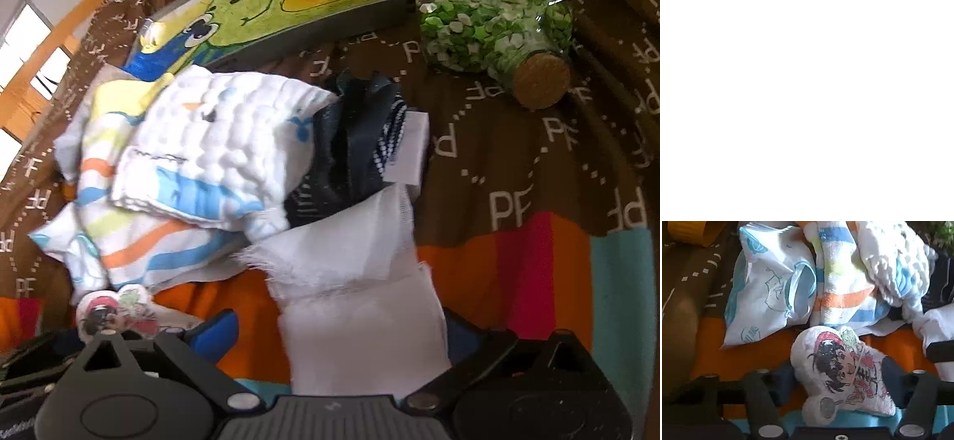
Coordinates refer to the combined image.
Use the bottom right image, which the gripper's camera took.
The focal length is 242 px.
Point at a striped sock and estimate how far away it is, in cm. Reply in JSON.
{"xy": [829, 262], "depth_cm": 16.0}
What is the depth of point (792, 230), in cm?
15.6
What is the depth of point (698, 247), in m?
0.177
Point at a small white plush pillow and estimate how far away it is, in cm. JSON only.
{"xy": [842, 371], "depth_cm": 14.7}
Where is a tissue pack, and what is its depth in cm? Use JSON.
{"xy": [771, 288], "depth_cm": 14.0}
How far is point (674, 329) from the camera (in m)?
0.115
